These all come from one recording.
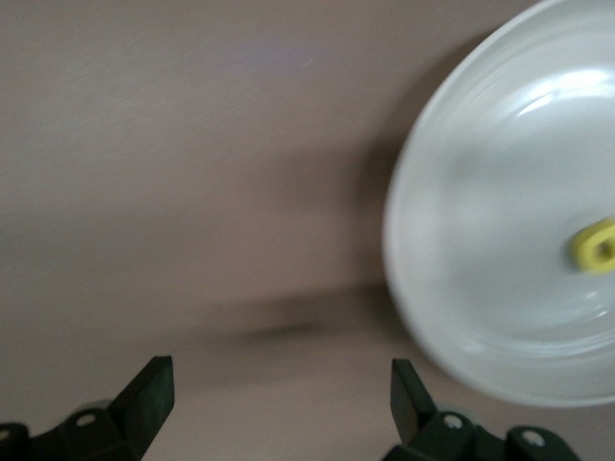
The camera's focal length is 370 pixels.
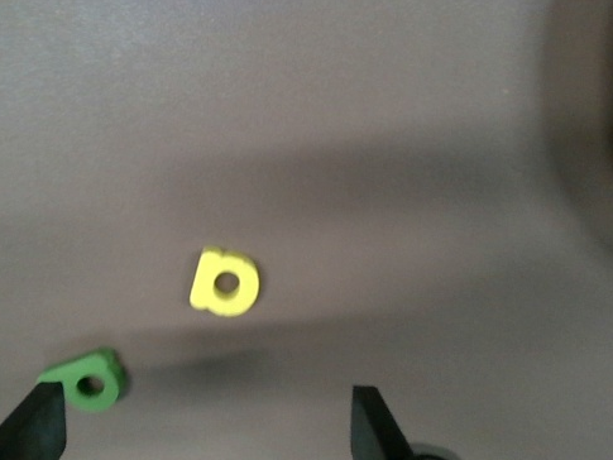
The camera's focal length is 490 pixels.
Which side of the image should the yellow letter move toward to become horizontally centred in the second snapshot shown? right
